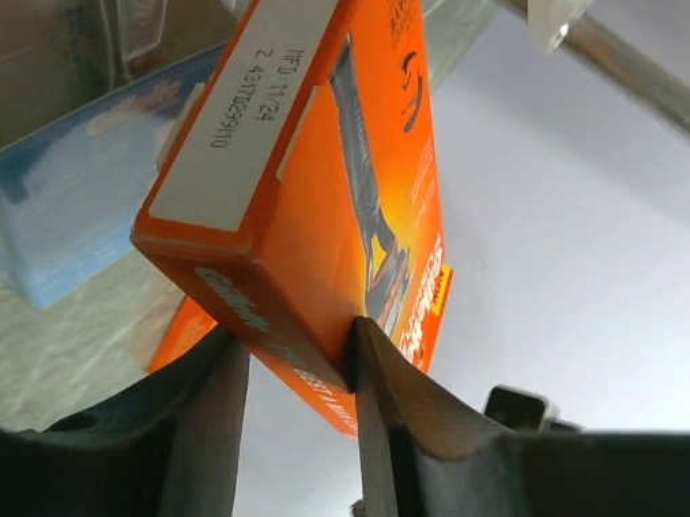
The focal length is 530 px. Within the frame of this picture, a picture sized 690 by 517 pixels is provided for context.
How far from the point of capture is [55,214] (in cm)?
13.1

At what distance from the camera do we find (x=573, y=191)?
50.6 cm

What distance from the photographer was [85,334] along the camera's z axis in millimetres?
248

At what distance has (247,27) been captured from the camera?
0.102 meters

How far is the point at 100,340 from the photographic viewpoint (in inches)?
10.47

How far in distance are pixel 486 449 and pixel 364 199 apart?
0.095 metres

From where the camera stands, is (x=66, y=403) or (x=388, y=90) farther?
(x=66, y=403)

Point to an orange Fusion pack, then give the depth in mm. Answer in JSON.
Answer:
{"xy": [298, 165], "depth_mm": 90}

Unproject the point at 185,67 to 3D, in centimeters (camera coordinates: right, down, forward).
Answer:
(-4.1, -4.9, 13.4)

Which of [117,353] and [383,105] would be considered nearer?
[383,105]

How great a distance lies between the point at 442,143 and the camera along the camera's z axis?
1.743ft

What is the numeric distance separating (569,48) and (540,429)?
24.8cm

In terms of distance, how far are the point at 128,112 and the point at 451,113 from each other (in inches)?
17.30

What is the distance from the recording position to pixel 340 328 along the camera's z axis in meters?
0.128

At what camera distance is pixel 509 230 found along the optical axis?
20.67 inches

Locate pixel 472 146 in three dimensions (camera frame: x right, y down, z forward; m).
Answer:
(0.124, -0.109, 0.524)

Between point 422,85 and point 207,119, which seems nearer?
point 207,119

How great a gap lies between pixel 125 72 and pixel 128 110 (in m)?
0.030
